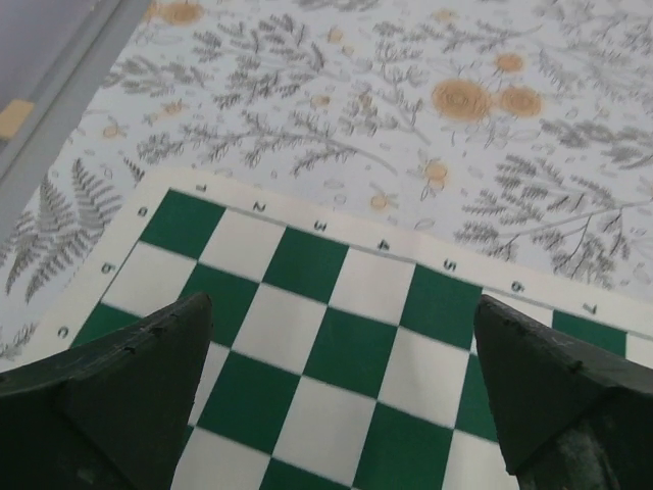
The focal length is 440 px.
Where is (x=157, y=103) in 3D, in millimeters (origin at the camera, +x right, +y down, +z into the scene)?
(-111, -93, 294)

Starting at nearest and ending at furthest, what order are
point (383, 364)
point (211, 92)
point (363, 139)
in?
point (383, 364) → point (363, 139) → point (211, 92)

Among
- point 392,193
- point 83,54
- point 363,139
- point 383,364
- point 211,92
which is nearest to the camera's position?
point 383,364

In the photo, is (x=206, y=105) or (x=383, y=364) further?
(x=206, y=105)

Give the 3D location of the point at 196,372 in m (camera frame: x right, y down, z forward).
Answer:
(-0.041, 0.040, 0.138)

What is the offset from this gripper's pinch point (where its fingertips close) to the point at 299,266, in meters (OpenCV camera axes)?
(-0.018, -0.009, 0.085)

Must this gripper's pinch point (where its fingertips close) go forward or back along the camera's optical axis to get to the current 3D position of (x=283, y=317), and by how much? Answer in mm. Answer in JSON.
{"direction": "forward", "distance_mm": 71}

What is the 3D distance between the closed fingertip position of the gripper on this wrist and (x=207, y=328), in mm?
45

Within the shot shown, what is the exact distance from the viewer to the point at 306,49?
318mm

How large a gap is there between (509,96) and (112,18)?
0.299m

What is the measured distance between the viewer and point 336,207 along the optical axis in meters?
0.251

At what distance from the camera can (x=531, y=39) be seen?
1.054 ft

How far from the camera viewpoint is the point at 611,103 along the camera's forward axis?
0.289 m

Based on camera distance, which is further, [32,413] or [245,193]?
[245,193]

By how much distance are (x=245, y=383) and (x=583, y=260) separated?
188 mm

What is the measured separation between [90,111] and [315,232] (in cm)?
17.5

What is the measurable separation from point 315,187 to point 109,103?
0.504ft

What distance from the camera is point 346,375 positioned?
0.675 ft

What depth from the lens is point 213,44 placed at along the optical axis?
32.2 cm

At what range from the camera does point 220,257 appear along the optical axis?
237 mm

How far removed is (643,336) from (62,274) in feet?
0.985

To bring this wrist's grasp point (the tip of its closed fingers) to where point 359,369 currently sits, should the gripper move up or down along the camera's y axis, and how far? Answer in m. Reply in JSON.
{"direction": "down", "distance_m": 0.038}

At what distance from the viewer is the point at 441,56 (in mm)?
312

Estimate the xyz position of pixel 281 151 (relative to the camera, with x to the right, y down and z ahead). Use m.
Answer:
(-0.028, -0.057, 0.272)

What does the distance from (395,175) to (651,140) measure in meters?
0.171

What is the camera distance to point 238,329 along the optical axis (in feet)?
0.715
